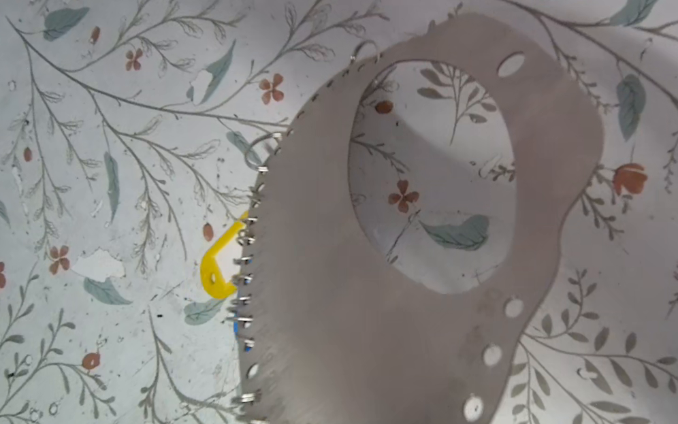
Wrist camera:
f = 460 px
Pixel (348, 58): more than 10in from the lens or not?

nope

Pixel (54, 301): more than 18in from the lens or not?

nope

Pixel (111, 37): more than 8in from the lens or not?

yep

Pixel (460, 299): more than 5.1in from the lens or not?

yep

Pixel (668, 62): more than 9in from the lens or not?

nope

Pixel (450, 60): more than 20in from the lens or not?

nope

